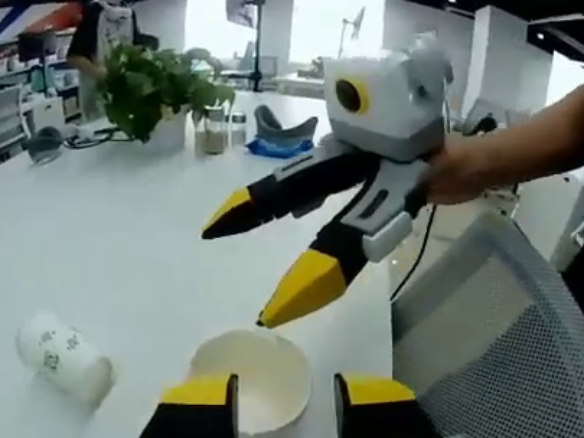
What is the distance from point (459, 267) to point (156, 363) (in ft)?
1.132

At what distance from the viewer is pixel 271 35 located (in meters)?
4.887

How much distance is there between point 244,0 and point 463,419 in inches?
96.62

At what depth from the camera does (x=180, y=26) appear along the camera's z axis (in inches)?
191.48

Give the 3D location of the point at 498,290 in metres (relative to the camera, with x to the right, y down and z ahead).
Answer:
(0.213, 0.071, 0.256)

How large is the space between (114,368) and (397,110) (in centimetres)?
33.6

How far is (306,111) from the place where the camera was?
1.399 m

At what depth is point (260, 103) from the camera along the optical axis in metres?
1.515

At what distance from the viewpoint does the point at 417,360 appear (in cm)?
31.5

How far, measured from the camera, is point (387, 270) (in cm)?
43.2

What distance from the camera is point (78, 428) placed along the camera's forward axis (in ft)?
0.582

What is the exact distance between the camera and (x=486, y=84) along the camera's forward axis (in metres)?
3.827

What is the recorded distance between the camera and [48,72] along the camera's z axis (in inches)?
101.33

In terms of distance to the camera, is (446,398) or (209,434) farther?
(446,398)

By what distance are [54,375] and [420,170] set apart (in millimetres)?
319

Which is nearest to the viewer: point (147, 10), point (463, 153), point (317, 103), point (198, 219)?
point (463, 153)

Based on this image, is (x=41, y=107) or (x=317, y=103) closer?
(x=317, y=103)

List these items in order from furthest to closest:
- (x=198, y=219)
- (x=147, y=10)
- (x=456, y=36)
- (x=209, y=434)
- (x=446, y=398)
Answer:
1. (x=147, y=10)
2. (x=456, y=36)
3. (x=198, y=219)
4. (x=446, y=398)
5. (x=209, y=434)

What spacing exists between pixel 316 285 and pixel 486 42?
5.469 meters

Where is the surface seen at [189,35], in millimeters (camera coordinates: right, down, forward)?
(-1945, -3582, 4905)

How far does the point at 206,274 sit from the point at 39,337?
0.767ft

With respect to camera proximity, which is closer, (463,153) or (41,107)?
(463,153)

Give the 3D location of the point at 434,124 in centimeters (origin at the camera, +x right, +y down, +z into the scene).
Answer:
(9.5, -6.3, 18.0)
